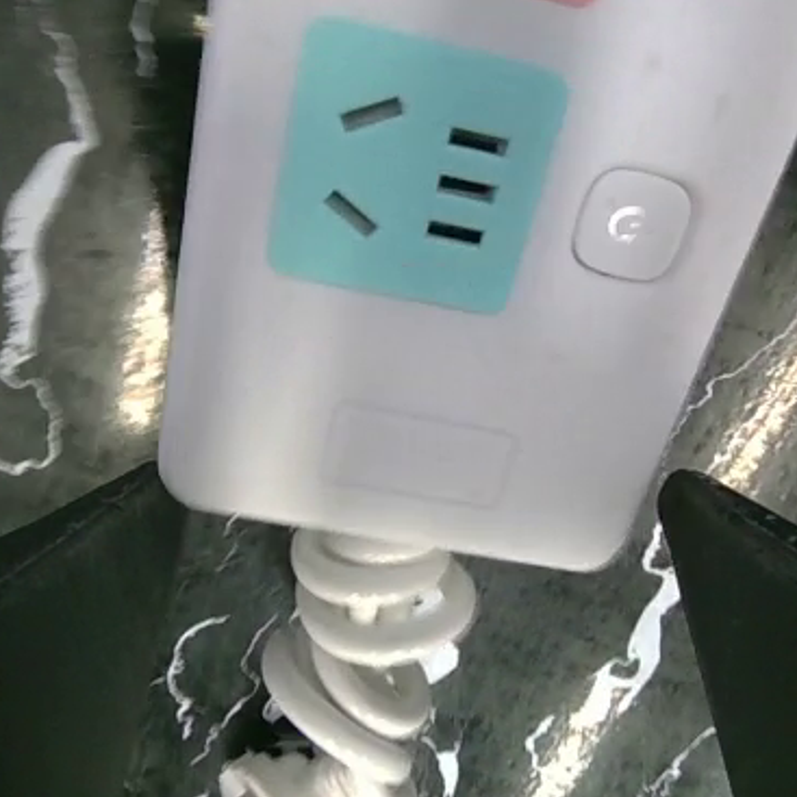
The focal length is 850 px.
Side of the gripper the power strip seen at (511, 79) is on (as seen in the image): right
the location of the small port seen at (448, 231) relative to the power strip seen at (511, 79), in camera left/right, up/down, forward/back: 0.8 cm left, 1.7 cm down and 0.9 cm forward
